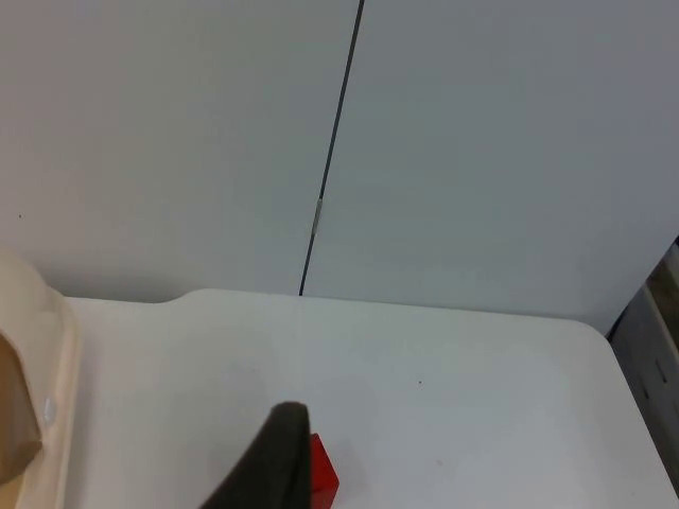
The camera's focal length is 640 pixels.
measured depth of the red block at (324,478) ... 53 centimeters
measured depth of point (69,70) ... 52 centimeters
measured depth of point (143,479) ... 55 centimeters
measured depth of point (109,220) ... 65 centimeters
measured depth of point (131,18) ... 50 centimeters
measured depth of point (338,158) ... 60 centimeters
